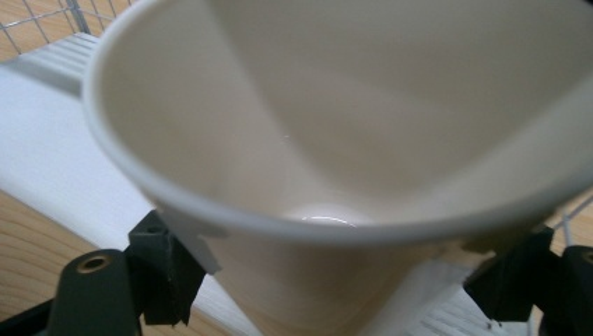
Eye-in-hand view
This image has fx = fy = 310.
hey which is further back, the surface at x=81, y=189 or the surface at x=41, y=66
The surface at x=41, y=66
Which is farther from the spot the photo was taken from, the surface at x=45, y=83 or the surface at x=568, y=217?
The surface at x=45, y=83
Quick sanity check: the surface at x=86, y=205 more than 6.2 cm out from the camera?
Yes
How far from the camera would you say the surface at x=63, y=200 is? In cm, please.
Approx. 15.4 cm
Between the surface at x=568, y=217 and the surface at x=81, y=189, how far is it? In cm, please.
Approx. 27.5 cm
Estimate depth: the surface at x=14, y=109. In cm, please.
Approx. 20.4 cm
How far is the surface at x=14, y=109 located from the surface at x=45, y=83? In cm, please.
Approx. 3.3 cm
